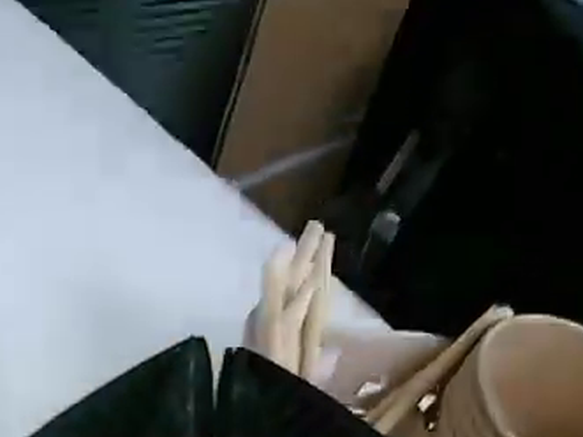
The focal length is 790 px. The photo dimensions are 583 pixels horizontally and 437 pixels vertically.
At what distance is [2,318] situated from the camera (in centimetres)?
39.7

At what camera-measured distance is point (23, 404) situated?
0.37 meters

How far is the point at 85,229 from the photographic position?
0.46 meters

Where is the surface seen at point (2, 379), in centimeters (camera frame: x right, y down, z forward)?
(-13.8, 7.7, 37.3)

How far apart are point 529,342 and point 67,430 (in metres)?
0.21

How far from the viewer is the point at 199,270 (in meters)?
0.48

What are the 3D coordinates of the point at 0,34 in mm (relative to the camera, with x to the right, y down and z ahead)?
(-210, -133, 568)

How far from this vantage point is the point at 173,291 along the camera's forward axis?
1.502 ft

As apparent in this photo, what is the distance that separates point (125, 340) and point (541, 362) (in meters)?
0.22

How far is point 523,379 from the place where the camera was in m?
0.28

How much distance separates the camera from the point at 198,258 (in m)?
0.49

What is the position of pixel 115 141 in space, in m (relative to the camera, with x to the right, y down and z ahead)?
(-0.119, -0.052, 0.531)

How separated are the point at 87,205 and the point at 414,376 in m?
0.27

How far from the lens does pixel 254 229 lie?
52.7cm

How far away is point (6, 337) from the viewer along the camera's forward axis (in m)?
0.39
